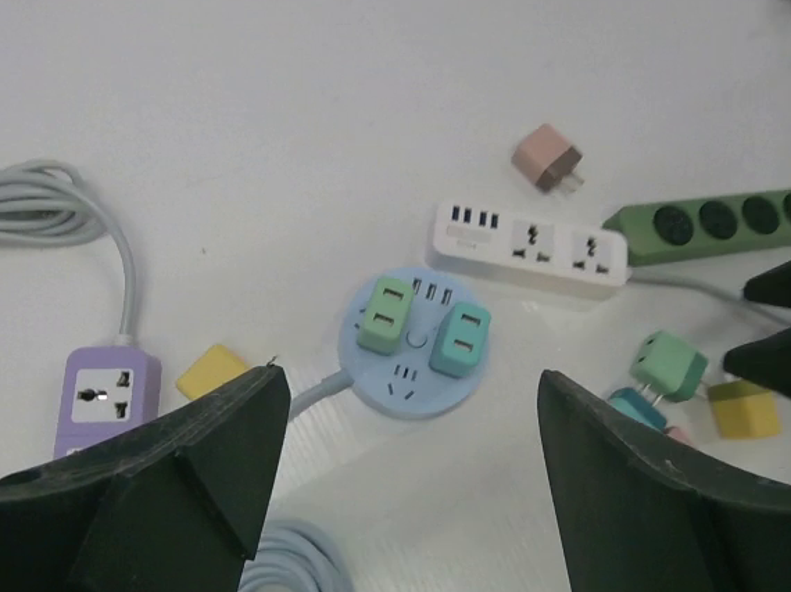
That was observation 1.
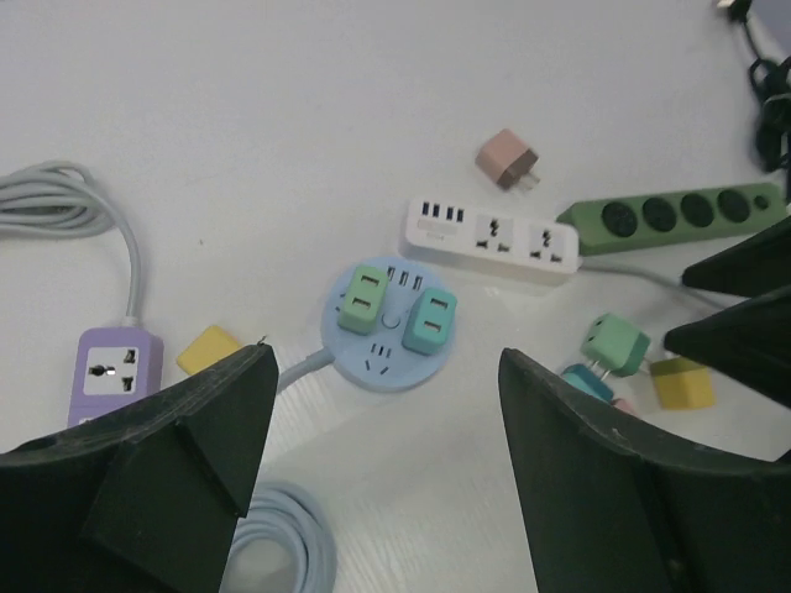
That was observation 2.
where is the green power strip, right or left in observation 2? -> Right
